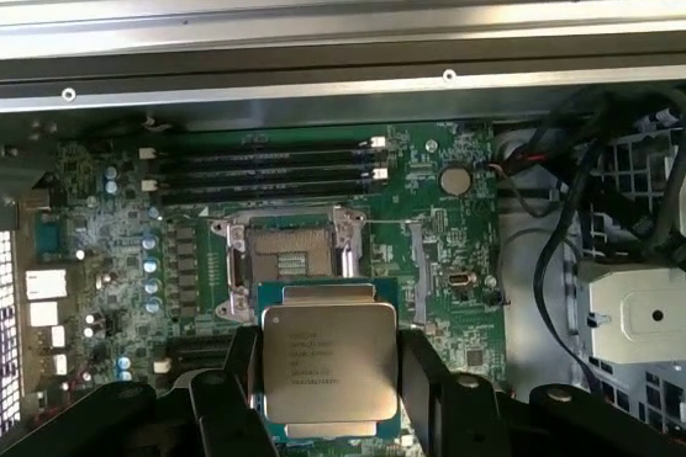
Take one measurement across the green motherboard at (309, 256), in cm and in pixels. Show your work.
Physical span ~ 30.6 cm
Endpoints: (39, 262), (497, 252)
Span in the image = sqrt((497 - 39)**2 + (262 - 252)**2) = 458 px
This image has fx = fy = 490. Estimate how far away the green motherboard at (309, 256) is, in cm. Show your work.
Distance = focal length * physical span / span in the image = 490 * 30.6 / 458 = 32.7 cm
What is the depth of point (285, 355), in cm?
13.7
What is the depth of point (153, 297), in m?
0.33
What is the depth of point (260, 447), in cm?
7.7
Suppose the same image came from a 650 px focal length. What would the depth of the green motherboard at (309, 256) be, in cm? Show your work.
Distance = focal length * physical span / span in the image = 650 * 30.6 / 458 = 43.4 cm
